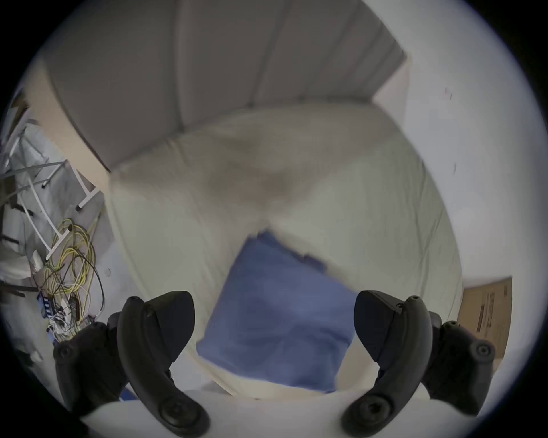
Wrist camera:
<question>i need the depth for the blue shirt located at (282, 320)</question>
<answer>205 millimeters.</answer>
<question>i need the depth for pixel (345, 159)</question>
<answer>347 millimeters.</answer>
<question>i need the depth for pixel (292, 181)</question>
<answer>281 millimeters.</answer>
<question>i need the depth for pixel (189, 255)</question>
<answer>199 millimeters.</answer>
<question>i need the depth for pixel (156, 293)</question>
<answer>168 millimeters.</answer>
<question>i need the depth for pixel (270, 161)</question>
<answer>279 millimeters.</answer>
